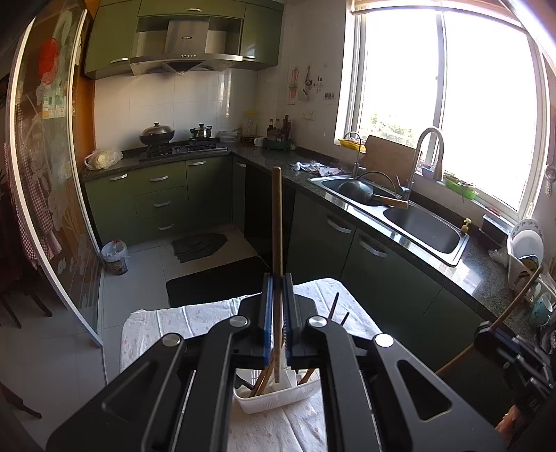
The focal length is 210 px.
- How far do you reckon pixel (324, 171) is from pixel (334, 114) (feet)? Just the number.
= 1.8
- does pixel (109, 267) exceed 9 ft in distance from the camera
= no
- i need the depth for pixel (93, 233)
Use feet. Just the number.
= 4.2
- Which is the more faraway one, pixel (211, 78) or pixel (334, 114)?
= pixel (211, 78)
